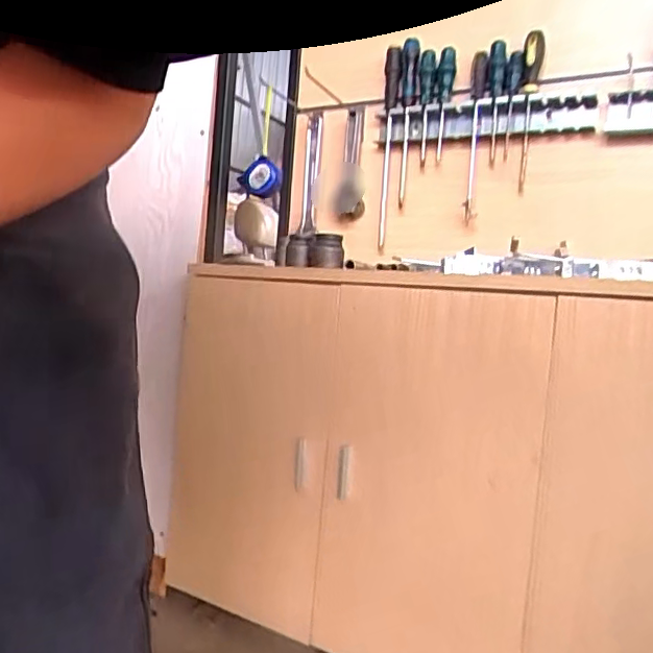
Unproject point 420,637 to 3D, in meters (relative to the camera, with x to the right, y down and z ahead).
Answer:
(0.118, 0.389, 0.761)

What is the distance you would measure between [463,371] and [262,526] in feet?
1.263

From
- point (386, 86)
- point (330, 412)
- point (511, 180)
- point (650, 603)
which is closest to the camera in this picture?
point (650, 603)

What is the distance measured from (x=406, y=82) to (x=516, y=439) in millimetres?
668

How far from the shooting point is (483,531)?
0.724 m

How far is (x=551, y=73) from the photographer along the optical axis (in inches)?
37.99

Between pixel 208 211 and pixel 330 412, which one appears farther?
pixel 208 211

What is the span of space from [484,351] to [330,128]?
23.61 inches

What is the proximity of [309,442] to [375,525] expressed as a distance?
0.144 metres

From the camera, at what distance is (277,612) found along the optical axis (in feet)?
2.861

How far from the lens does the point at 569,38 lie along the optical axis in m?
0.924

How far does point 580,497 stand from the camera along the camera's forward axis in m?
0.753

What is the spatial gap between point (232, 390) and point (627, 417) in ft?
1.788

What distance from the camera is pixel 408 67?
3.485 ft

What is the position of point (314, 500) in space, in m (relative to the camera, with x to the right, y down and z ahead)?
(-0.017, 0.244, 0.857)

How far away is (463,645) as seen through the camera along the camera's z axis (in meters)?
0.728

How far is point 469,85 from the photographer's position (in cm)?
100.7

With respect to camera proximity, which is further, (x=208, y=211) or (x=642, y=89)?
(x=208, y=211)

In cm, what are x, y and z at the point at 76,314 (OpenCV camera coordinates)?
(-11.8, -0.6, 28.8)

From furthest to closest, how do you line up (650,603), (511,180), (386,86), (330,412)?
(386,86)
(511,180)
(330,412)
(650,603)

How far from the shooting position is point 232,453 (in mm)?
929

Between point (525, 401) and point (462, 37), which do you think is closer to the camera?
point (525, 401)

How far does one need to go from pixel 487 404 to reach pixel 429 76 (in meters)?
0.609
